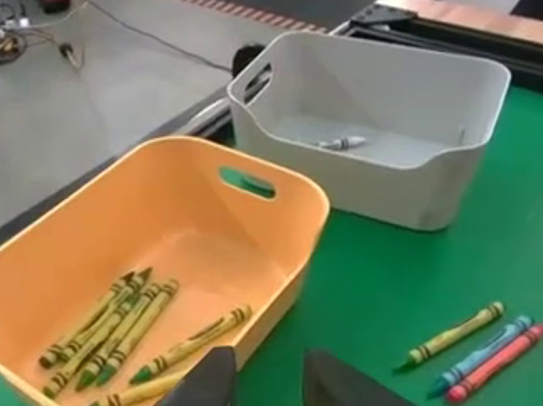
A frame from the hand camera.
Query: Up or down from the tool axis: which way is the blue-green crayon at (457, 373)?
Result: down
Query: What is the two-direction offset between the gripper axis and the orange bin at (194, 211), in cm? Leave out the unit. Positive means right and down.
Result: (-3.1, 3.9)
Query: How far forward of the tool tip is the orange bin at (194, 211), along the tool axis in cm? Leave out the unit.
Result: 30.6
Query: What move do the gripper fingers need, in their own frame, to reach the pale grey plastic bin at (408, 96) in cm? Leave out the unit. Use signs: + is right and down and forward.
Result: (15.3, -4.1, 40.7)
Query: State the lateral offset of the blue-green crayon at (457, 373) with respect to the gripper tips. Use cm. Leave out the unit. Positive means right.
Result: 12.9
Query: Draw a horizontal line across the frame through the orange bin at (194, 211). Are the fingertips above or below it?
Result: below
